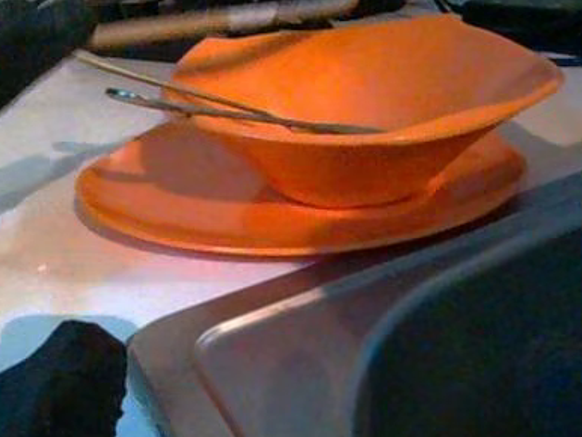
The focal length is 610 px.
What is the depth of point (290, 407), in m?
0.207
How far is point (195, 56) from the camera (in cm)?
34.3
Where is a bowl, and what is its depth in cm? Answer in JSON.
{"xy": [406, 77], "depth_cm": 35.1}
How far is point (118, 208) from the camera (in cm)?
31.1
